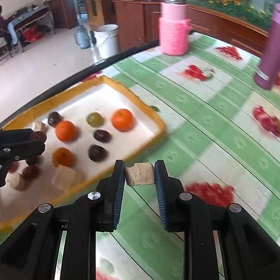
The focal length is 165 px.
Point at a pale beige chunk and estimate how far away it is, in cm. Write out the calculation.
Pixel: (140, 174)
Edges: (138, 162), (140, 185)
Apparent size = √((140 - 138)² + (185 - 162)²) = 23 px
Real size ≈ 1.7 cm
Distance = focal length × real size / apparent size = 165 × 1.7 / 23 = 12.2 cm
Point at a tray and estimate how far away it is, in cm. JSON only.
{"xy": [139, 104], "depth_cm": 24.4}
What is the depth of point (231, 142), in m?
0.23
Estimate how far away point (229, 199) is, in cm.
17.8
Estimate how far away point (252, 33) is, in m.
0.75
